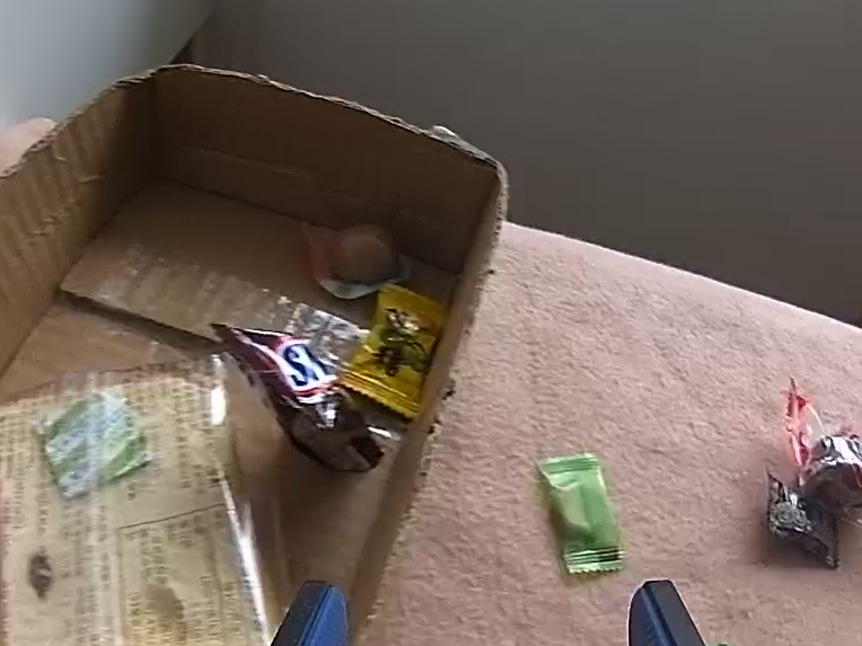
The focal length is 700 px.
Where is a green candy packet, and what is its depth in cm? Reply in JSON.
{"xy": [572, 479], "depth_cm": 25.5}
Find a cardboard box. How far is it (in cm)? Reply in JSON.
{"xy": [191, 179], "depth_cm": 27.8}
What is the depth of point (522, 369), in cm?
28.1
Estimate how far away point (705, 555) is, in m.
0.258
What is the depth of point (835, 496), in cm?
27.5
